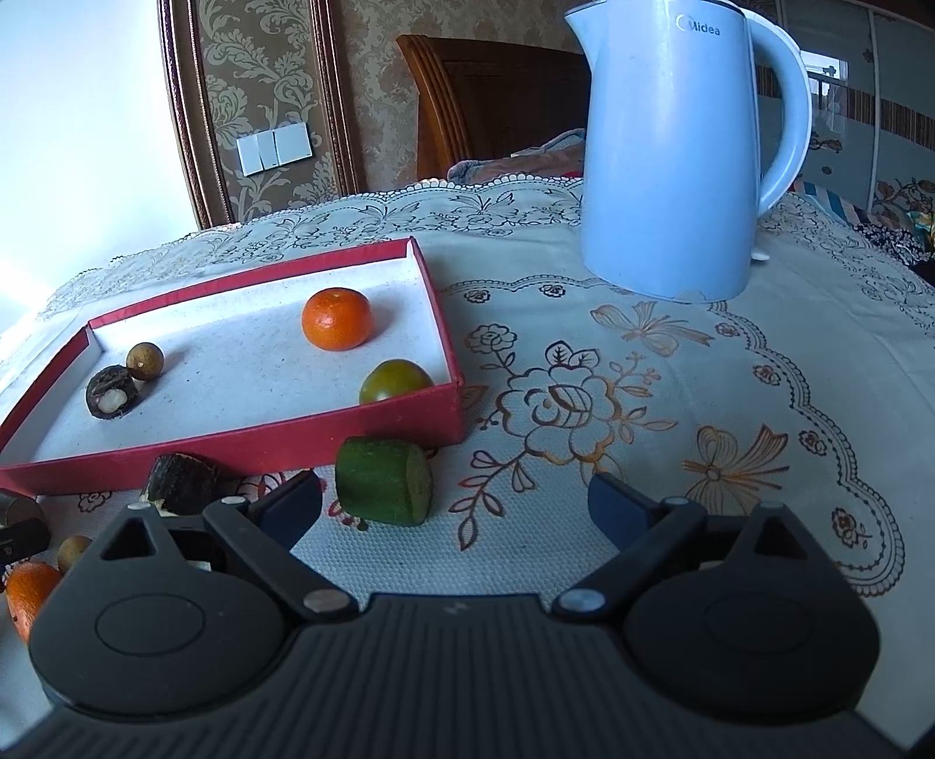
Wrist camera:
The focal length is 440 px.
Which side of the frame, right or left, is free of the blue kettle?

left

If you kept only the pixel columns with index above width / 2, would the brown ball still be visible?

no

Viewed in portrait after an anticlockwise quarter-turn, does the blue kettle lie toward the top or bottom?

top

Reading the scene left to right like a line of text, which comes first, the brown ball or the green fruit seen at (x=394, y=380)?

the brown ball

